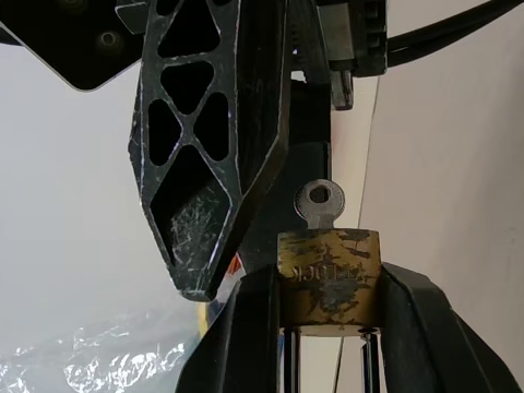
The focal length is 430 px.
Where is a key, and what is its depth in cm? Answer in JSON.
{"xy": [320, 204], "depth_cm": 10.3}
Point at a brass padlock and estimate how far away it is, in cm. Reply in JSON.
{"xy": [328, 280], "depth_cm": 9.2}
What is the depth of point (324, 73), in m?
0.12
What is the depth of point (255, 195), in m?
0.07
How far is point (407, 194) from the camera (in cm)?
31.8
